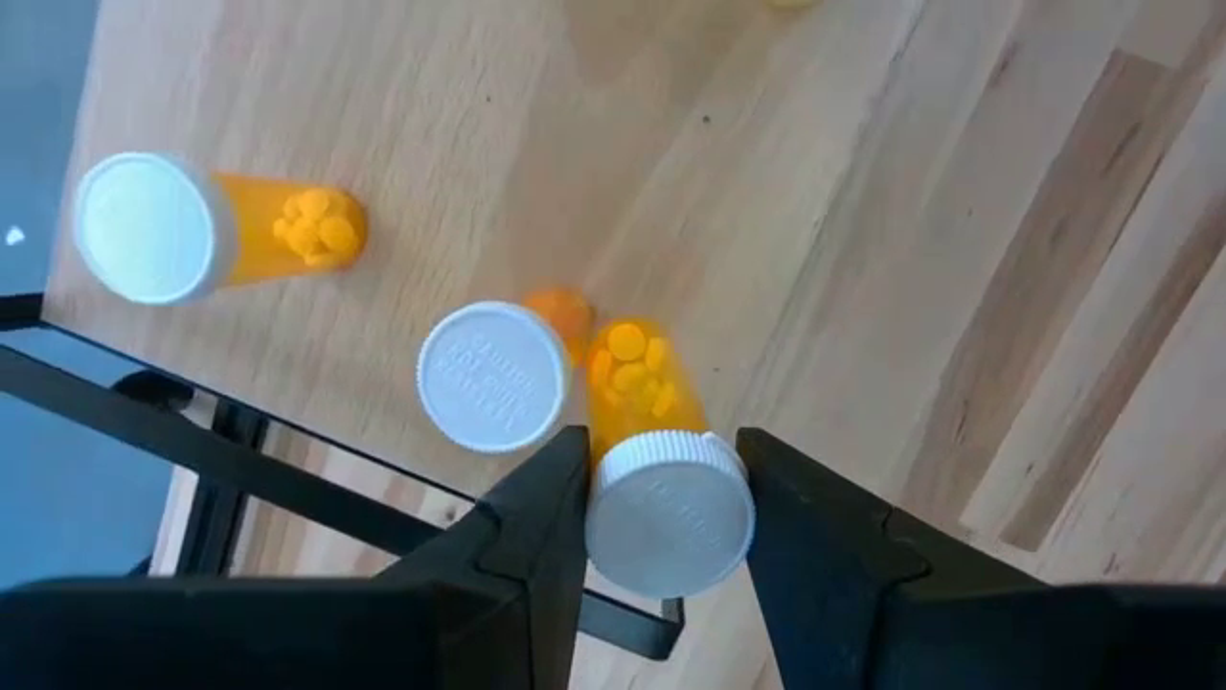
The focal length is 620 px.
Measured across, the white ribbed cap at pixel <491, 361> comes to 27 millimetres.
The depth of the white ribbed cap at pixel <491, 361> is 107 millimetres.
